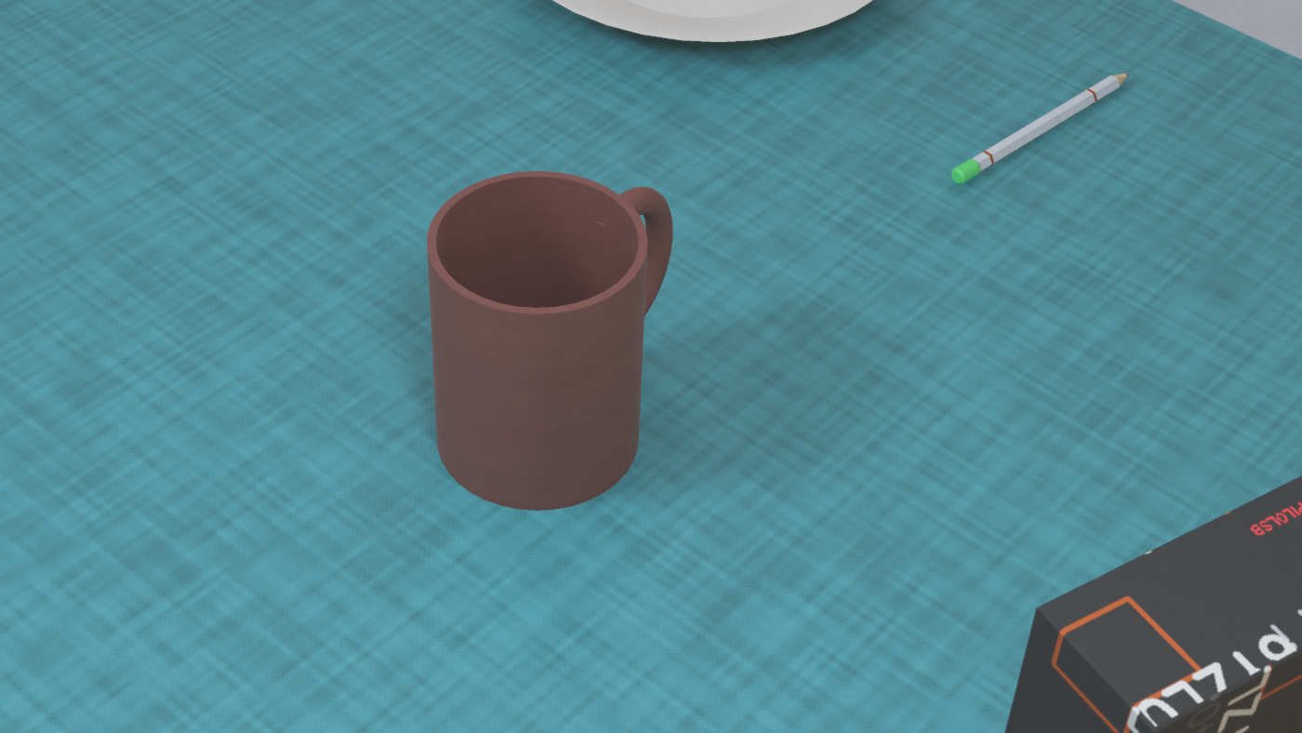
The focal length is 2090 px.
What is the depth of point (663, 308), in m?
0.812
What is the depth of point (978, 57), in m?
0.941
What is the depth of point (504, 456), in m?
0.716
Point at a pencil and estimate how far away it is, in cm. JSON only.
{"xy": [1036, 128], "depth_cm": 89.3}
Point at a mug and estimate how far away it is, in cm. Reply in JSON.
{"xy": [545, 368], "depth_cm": 68.6}
